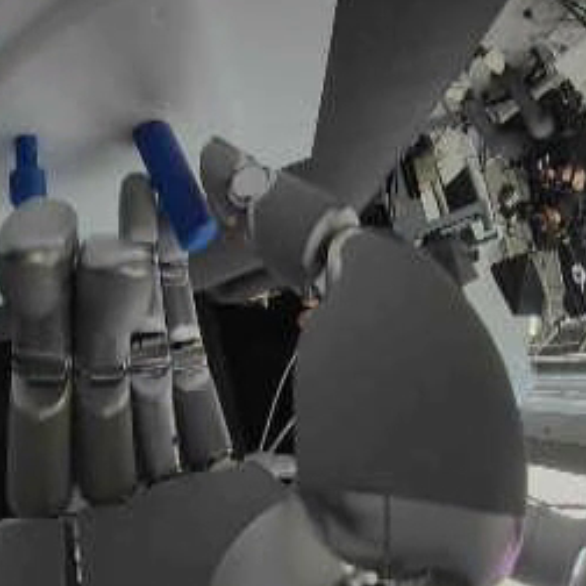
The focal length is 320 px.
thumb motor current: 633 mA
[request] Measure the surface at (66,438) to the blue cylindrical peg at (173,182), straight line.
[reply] They're about 0.076 metres apart.
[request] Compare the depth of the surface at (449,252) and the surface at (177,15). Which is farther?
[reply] My answer is the surface at (449,252).
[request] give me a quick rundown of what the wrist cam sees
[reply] A grey robotic hand with jointed fingers and a thumb fills most of the view, with two blue cylindrical parts near the fingertips against a pale surface. The right side shows a cluttered background of mechanical or electronic-looking parts, and a couple of thin white wires run behind the hand.
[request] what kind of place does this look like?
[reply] A cluttered workshop or robotics lab
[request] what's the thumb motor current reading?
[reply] The thumb motor current reads 633 mA.
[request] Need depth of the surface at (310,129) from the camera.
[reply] 0.184 metres from the camera.
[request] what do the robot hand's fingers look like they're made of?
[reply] Grey metal or metallic-looking plastic
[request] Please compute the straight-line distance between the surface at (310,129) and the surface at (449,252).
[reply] Close to 1.426 metres.
